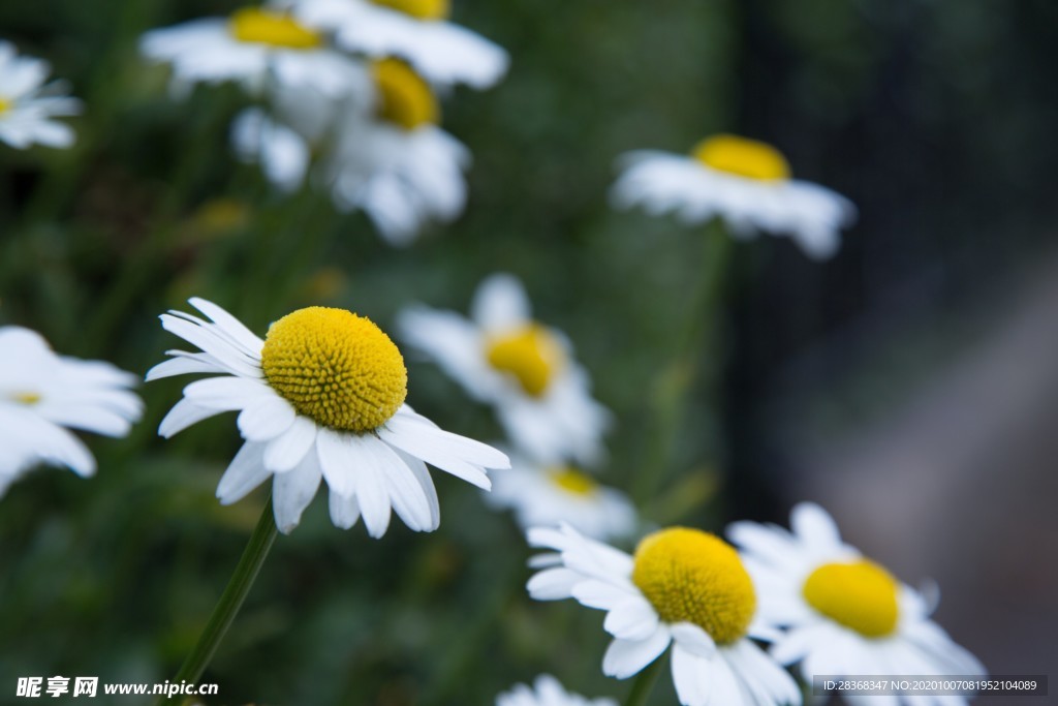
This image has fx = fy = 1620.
Prompt: Estimate the yellow pollen disc at pixel 336,368's real width, not how big it looks in the image.
Response: 17 millimetres

Prompt: What's the end-to-end length of the white daisy flower at pixel 318,416?
Response: 41 millimetres

Prompt: Estimate depth: the white petal at pixel 228,393.
Response: 173 millimetres

